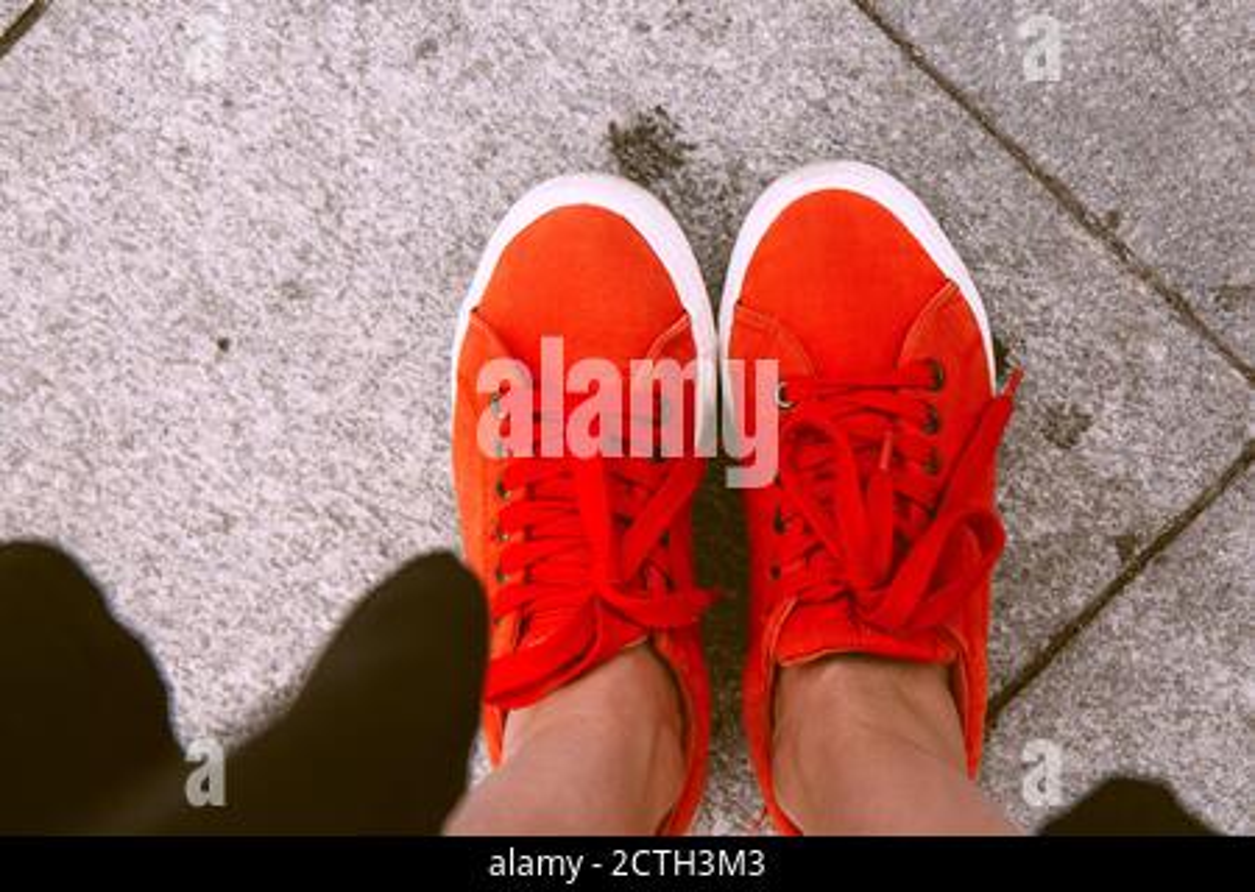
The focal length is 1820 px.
Q1. distance from camera to the red sneaker near column 865, row 441?
A1. 678 mm

Q2. Estimate how far from the lens point column 369, row 439 is.
A2. 696 mm

Q3. What depth would a depth sensor at the camera report for point column 1100, row 324?
A3. 690 mm

Q4. Tell me if point column 1013, row 508 is beyond 510 mm from the camera.
A4. yes

Q5. Point column 361, row 210 — depth?
A5. 694 mm

Q6. How much is the distance from point column 1100, row 324 to the red sneaker near column 865, row 441?
A6. 102 mm

